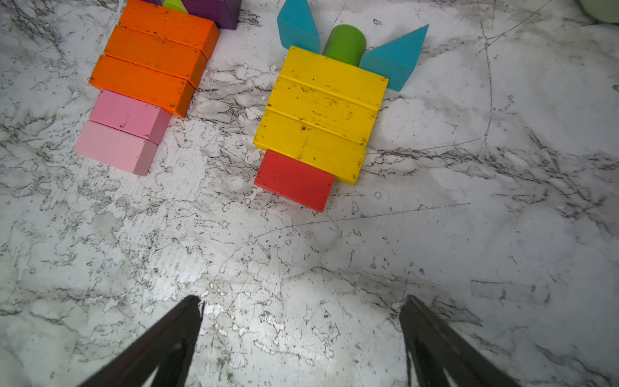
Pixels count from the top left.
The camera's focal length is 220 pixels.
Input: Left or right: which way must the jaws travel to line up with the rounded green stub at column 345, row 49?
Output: right
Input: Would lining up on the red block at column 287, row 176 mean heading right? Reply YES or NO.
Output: NO.
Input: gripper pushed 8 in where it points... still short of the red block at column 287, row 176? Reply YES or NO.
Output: NO.
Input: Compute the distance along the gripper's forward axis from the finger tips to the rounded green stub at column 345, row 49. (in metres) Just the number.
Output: 0.158
